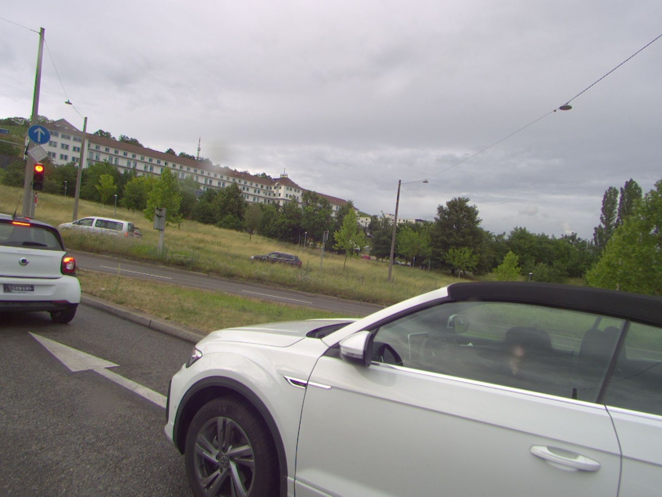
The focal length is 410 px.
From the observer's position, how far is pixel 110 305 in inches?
305

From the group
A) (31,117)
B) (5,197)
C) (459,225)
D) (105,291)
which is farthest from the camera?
(459,225)

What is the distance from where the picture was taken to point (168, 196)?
1793 inches

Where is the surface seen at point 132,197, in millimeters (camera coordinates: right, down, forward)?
(-36000, -8886, 75368)

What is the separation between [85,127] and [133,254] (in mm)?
27059

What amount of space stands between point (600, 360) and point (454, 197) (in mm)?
77640

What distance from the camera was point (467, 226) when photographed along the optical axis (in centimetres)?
7537

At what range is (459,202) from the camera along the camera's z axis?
77152 millimetres

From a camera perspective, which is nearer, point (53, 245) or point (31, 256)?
point (31, 256)

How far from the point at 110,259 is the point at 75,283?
1633 centimetres

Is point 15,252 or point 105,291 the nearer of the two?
point 15,252

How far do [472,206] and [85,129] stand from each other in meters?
63.8

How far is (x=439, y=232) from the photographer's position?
7583 centimetres

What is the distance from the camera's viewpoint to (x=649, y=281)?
26178mm

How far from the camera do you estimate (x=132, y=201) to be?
7559 cm

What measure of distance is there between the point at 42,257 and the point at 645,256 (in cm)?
3158

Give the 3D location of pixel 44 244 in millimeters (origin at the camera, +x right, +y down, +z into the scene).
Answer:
(-4850, -57, 7032)

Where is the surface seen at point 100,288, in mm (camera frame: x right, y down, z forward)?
(-5712, 972, 10233)

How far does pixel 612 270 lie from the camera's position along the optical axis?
28.1 metres

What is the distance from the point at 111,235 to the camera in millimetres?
24771

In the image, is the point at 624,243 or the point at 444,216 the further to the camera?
the point at 444,216

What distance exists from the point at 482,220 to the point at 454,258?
8458 millimetres

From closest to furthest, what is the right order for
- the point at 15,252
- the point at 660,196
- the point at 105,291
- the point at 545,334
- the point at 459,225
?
the point at 545,334 → the point at 15,252 → the point at 105,291 → the point at 660,196 → the point at 459,225
